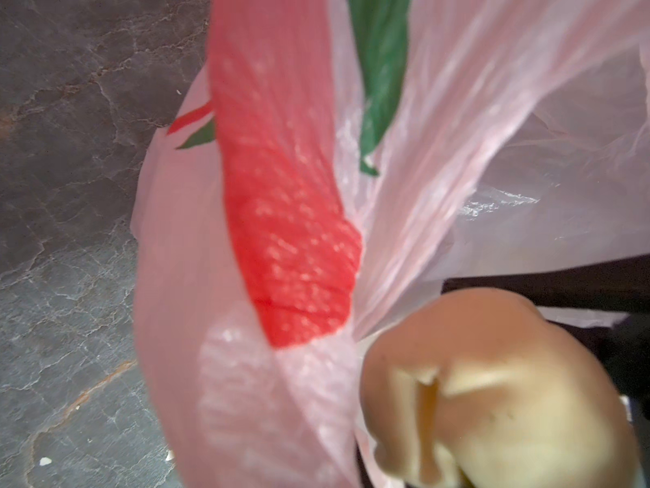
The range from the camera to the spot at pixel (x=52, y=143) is 18.5 centimetres.
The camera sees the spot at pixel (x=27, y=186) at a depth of 18.2 centimetres.
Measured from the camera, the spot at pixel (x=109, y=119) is 19.3 centimetres away.
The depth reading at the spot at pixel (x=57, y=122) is 18.5 centimetres.
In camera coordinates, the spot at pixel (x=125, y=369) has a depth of 20.4 centimetres.
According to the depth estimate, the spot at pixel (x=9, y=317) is 18.3 centimetres from the camera.
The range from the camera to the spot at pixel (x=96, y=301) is 19.7 centimetres.
